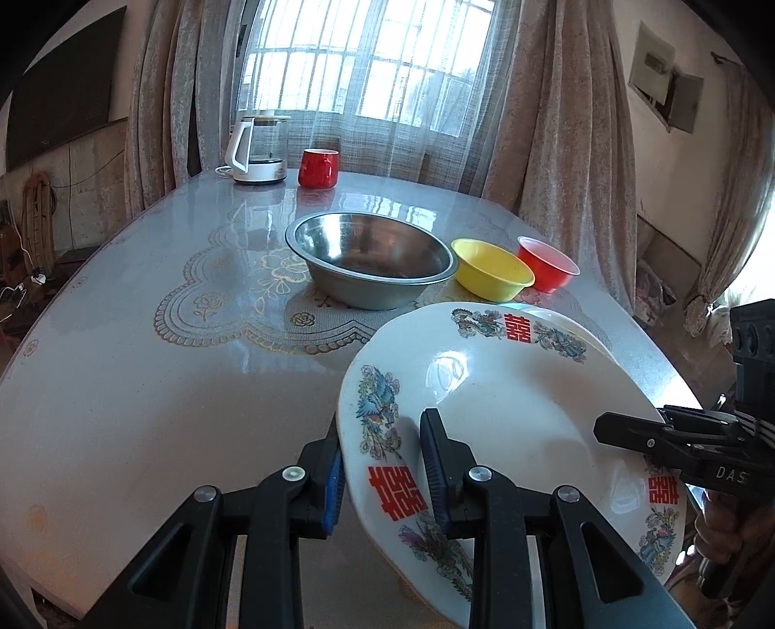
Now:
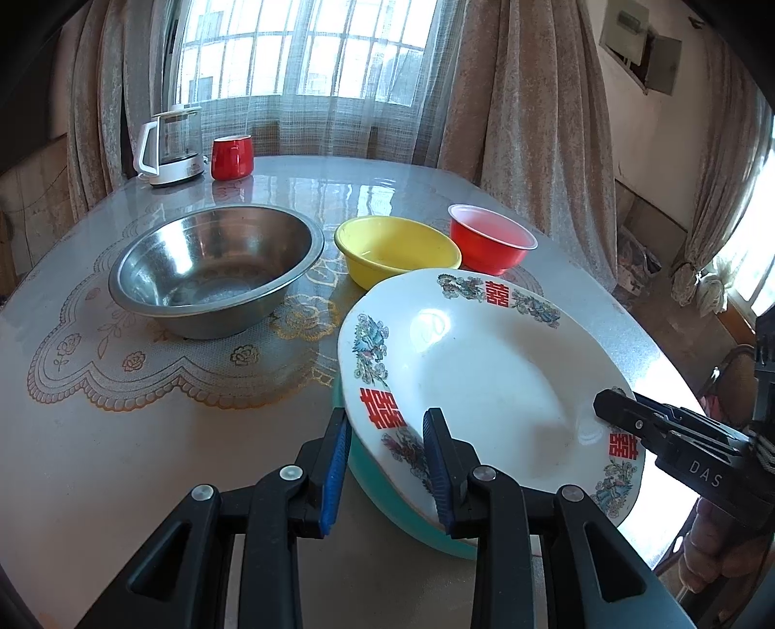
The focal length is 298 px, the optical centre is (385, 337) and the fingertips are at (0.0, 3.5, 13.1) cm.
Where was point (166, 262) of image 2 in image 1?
[323, 244]
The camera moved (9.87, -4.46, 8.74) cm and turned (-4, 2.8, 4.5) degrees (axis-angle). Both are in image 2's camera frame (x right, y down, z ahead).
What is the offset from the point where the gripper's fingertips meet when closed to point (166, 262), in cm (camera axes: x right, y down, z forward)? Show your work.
Match in image 1: (323, 244)
Lens distortion: too large to triangulate
Depth ≈ 20.4 cm
Right of the camera ≈ -19.3 cm
Down from the camera ≈ -6.6 cm
Offset = (right, down, depth) - fingertips = (-19.3, -6.6, 20.4) - (0.0, 3.5, 13.1) = (-19.3, -10.1, 7.3) cm
If I closed now, would that point be between the fingertips? no
